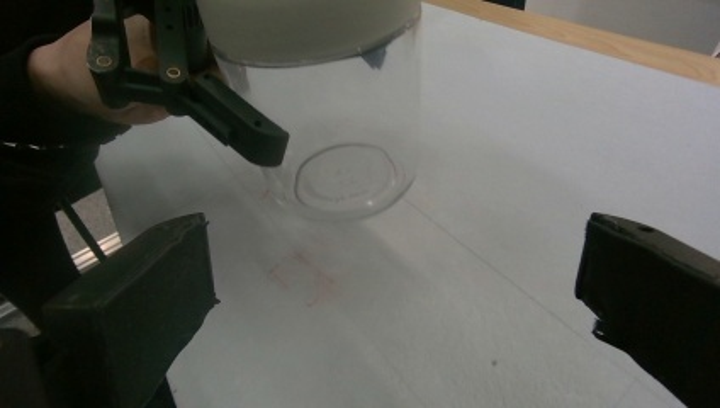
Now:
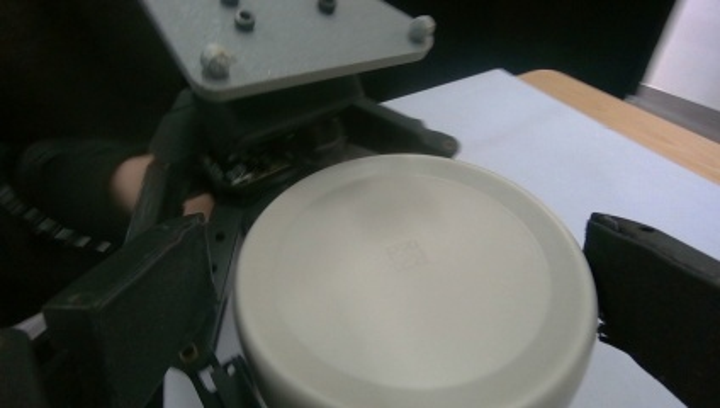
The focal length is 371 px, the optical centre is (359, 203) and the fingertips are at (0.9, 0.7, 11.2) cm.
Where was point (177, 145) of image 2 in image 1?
out of view
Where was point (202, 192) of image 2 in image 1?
[137, 12]
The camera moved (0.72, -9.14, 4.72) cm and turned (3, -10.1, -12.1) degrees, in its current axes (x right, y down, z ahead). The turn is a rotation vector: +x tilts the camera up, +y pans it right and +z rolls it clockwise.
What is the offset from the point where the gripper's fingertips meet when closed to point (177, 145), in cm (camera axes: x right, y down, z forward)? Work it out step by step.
In image 1: out of view, so can't triangulate
Depth ≈ 13.2 cm
Right of the camera = (x - centre x) × depth / focal length = (177 - 359) × 13.2 / 371 = -6.5 cm
Down from the camera = (y - centre y) × depth / focal length = (145 - 203) × 13.2 / 371 = -2.1 cm
Offset = (right, down, depth) - fingertips = (-6.5, -2.1, 13.2) - (0.9, 0.7, 11.2) = (-7.4, -2.8, 2.0) cm
Between the fingers? no
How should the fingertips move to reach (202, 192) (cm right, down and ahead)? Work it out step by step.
In image 1: (137, 12)
Lens distortion: small
Corrected for the turn = (137, 12) rotated by (-3, 10.1, 12.1) degrees = (259, 17)
Parallax in y = 17 - 192 = -175 px
Pixels from centre = 17 - 203 = -186 px
Depth = (focal length × move down - pixels from centre × move ahead) / parallax = (371 × (-9.14) - (-186) × 4.72) / (-175) = (-3390.94 - (-877.92)) / (-175) = -2513.02 / (-175) = 14.4 cm
Right of the camera = (x - centre x) × depth / focal length = (202 - 359) × 14.4 / 371 = -6.1 cm
Down from the camera = (y - centre y) × depth / focal length = (192 - 203) × 14.4 / 371 = -0.4 cm
Offset = (right, down, depth) - fingertips = (-6.1, -0.4, 14.4) - (0.9, 0.7, 11.2) = (-7.0, -1.1, 3.2) cm
Between the fingers? no
